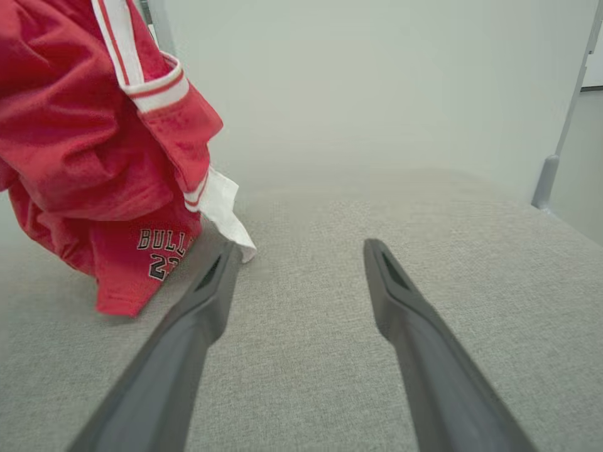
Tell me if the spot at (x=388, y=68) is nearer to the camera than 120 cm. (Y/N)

Y

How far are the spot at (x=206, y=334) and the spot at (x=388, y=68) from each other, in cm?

78.1 cm

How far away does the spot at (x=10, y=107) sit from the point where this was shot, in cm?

17.7 cm

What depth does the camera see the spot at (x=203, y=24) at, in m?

0.626 m

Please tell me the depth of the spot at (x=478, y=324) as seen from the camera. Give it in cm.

25.1 cm

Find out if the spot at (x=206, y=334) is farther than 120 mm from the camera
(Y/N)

N

